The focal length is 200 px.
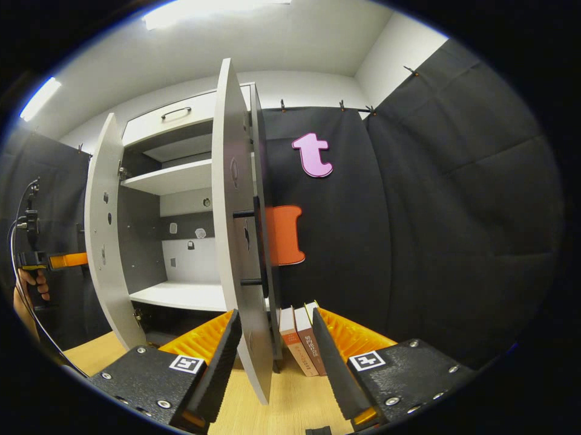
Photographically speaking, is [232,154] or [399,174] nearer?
[232,154]

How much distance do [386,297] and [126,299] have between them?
3.847ft

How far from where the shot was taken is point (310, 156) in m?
0.966

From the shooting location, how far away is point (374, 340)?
8.5cm

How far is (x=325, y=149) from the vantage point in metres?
0.986

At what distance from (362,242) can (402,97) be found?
3.137 feet

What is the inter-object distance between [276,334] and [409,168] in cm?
99.7

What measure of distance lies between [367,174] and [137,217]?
1.103m

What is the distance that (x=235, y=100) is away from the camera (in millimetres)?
286

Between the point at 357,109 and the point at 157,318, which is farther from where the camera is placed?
the point at 357,109

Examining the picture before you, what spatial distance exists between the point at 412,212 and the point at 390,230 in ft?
0.568

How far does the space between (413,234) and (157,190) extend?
3.871 feet

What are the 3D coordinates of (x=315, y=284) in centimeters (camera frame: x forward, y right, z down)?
(89.1, 12.5, 37.2)

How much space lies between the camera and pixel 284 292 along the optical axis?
2.874 ft

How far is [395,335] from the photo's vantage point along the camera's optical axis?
78.6 centimetres

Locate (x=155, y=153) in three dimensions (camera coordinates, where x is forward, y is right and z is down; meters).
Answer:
(0.596, -0.528, -0.299)

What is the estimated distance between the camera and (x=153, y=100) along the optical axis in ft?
4.545

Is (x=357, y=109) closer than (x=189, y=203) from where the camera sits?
No

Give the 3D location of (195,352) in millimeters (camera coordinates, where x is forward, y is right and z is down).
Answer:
(76, -53, 89)

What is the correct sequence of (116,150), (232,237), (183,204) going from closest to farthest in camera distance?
(232,237) < (116,150) < (183,204)

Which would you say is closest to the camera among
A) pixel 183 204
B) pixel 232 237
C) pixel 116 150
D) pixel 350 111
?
pixel 232 237

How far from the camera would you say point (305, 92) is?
1.516m

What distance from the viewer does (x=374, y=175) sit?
3.219ft
